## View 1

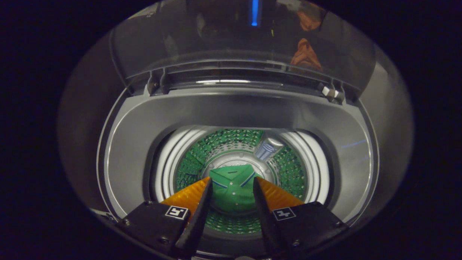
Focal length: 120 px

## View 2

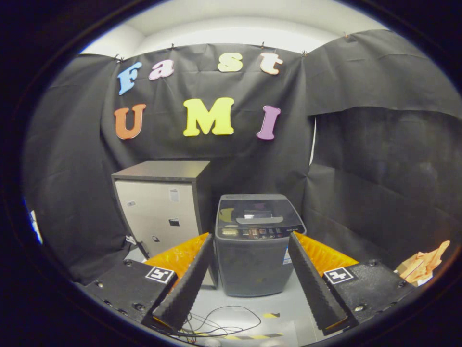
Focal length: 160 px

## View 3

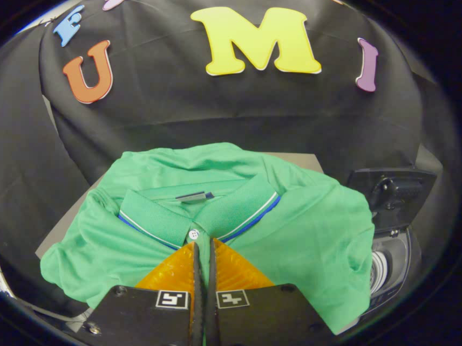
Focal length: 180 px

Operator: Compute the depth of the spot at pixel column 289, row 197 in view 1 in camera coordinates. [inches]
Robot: 3.3 inches
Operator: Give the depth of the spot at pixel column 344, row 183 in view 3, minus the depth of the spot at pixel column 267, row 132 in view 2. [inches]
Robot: -11.4 inches
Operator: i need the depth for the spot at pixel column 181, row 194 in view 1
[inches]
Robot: 3.7 inches
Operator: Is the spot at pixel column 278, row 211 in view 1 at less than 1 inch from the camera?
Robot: no
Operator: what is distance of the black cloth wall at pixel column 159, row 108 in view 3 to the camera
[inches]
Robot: 22.7 inches
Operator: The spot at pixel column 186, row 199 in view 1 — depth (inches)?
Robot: 3.4 inches
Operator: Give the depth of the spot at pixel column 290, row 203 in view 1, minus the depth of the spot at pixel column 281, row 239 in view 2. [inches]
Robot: -20.0 inches
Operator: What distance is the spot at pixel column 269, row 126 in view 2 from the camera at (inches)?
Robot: 43.7 inches
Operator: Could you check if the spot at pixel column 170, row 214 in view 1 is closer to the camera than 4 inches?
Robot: yes
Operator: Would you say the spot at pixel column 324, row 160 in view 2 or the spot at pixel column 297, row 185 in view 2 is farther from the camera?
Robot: the spot at pixel column 297, row 185 in view 2
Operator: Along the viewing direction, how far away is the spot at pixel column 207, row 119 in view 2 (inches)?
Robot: 41.2 inches
